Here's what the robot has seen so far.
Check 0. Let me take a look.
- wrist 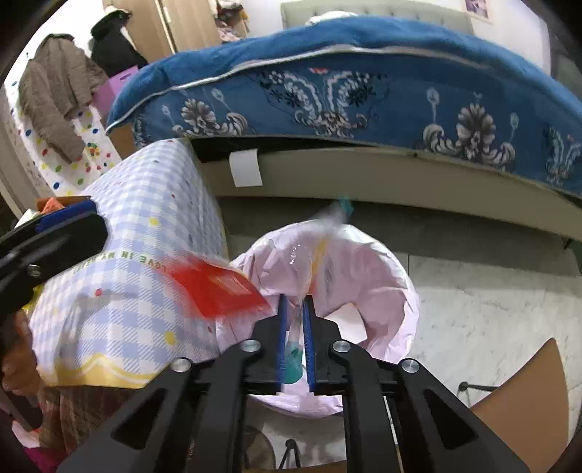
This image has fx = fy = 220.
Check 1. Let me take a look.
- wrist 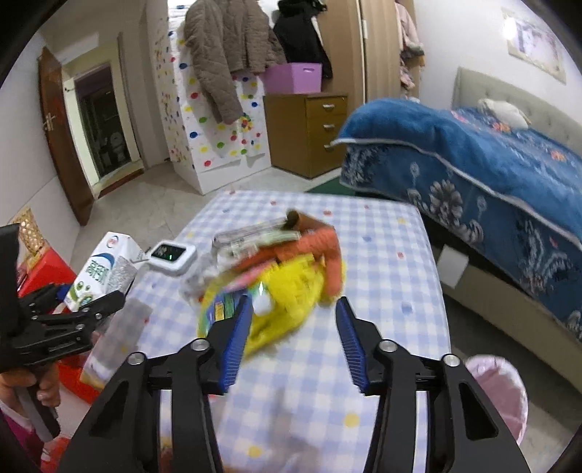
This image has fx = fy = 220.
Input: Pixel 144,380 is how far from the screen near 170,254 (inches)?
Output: That's roughly 12.3 inches.
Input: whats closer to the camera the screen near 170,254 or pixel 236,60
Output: The screen near 170,254 is closer to the camera.
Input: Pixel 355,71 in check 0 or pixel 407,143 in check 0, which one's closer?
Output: pixel 355,71 in check 0
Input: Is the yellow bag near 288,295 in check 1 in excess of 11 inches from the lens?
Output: no
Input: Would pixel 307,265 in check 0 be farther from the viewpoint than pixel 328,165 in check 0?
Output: no
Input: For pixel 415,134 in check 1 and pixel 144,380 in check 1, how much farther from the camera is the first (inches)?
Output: It's 13.5 inches deeper.
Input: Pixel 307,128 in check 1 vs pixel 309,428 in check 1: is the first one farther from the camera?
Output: yes
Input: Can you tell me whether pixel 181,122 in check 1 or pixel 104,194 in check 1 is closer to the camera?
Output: Looks like pixel 181,122 in check 1.
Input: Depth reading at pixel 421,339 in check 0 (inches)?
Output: Depth: 17.6 inches.
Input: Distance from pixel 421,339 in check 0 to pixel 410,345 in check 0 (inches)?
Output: They're about 12.4 inches apart.
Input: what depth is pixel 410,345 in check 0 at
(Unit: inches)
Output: Estimated at 8.3 inches.
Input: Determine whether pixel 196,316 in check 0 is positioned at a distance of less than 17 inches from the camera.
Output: yes
